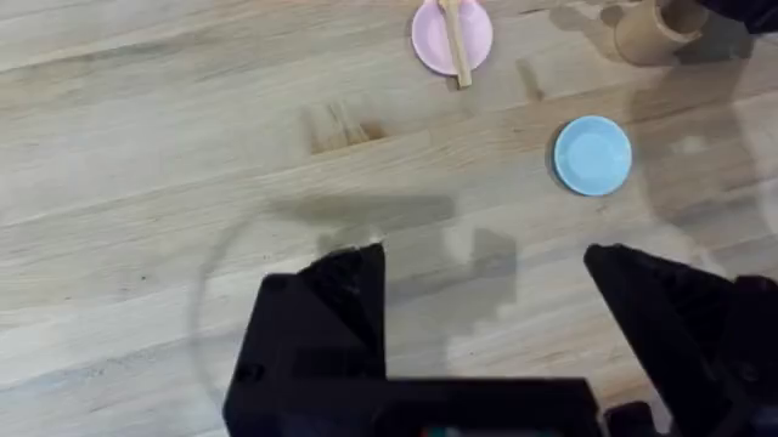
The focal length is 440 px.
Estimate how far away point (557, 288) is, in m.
0.441
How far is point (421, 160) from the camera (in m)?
0.431
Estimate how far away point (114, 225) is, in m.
0.402
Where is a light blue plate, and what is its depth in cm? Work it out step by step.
Position in the image: (592, 149)
Edges: (592, 115), (592, 196)
Apparent span = 196 − 115 = 81 px
Actual span ≈ 7.9 cm
Distance from the camera = focal length × actual span / apparent span = 440 × 7.9 / 81 = 42.9 cm
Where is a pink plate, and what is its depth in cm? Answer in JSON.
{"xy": [428, 29], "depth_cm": 42.9}
